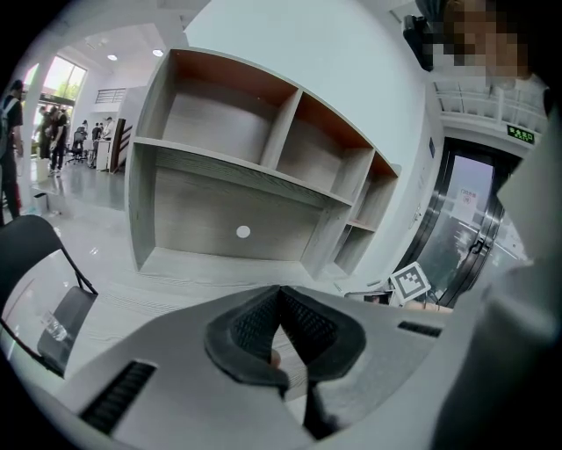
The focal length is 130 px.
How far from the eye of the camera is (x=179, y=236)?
15.36 inches

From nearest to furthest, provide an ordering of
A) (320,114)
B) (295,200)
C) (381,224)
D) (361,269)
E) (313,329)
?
(313,329) < (320,114) < (295,200) < (381,224) < (361,269)

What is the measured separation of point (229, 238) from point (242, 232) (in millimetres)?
53

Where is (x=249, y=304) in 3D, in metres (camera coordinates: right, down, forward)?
(-0.017, 0.048, 0.069)

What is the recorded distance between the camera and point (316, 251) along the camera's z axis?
0.543m

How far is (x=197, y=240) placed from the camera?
42.0 cm

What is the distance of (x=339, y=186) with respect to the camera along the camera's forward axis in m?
0.483

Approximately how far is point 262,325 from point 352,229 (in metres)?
0.720

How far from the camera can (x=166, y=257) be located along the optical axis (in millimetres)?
349

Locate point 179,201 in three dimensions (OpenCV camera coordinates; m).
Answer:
(-0.305, -0.064, 0.349)

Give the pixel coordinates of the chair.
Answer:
(34, 255)

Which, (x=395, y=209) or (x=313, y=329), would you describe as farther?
(x=395, y=209)

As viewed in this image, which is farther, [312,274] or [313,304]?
[312,274]

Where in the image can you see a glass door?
[464, 228]

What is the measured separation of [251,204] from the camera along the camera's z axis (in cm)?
43.9

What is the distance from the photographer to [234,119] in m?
0.313

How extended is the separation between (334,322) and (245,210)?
42.4cm

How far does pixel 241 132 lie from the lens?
1.100ft

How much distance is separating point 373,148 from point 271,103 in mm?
359
